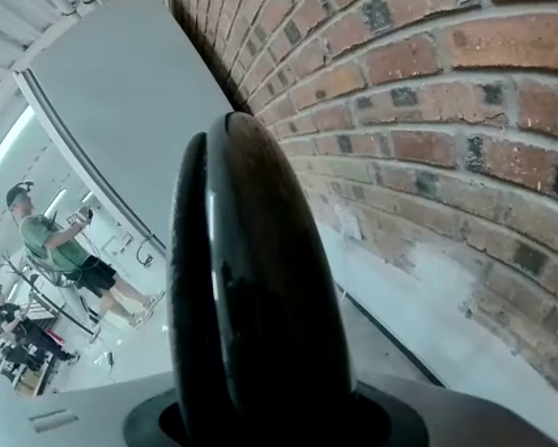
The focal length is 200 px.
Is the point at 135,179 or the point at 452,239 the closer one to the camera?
the point at 452,239

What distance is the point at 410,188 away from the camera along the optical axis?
0.297 m

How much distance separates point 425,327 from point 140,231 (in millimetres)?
949

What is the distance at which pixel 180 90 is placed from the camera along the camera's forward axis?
1.835ft

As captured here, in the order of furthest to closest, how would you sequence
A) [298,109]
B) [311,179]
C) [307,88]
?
[311,179] > [298,109] > [307,88]

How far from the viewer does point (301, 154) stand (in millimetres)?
589

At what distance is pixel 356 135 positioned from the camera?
34.8 cm

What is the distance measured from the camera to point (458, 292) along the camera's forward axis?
281 mm

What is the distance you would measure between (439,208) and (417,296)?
0.861ft

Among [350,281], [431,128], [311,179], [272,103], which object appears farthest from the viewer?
[350,281]

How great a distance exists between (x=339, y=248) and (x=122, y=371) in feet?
6.336

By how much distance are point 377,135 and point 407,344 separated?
64.3 centimetres

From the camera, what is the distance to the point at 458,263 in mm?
263

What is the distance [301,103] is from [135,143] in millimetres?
516

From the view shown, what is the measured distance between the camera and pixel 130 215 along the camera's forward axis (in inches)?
23.30

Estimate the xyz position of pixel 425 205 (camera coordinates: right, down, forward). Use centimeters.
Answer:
(23.7, -3.7, 28.4)

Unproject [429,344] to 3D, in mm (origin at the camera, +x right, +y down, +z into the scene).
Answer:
(459, 341, 436)

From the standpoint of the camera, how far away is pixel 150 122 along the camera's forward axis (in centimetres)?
55.0

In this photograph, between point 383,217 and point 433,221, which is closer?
point 433,221

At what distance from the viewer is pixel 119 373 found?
3.546 feet

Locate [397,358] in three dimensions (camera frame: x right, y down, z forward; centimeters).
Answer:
(41.0, 43.8, 50.8)

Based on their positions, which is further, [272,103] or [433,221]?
[272,103]

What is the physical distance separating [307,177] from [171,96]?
0.511 meters
